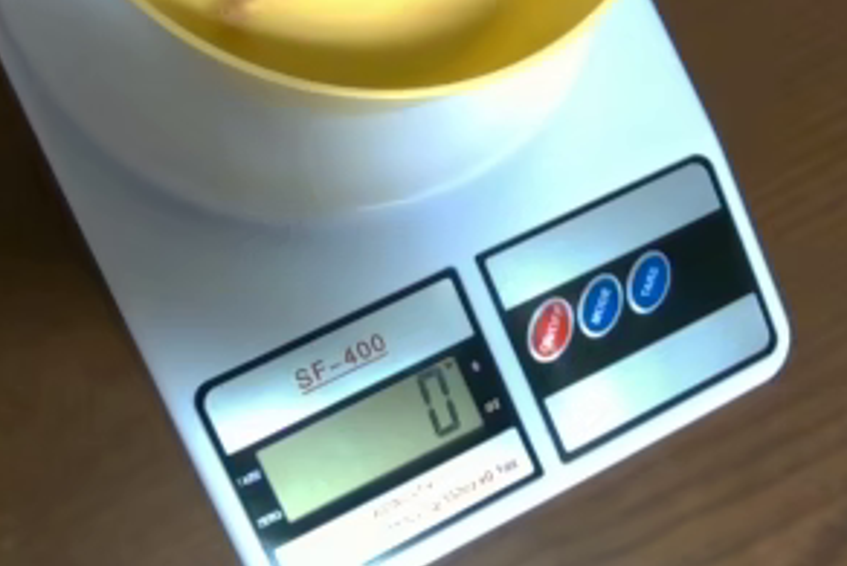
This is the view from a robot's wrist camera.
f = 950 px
the display overall length (centimetres)	5.1
the display_width (centimetres)	1.8
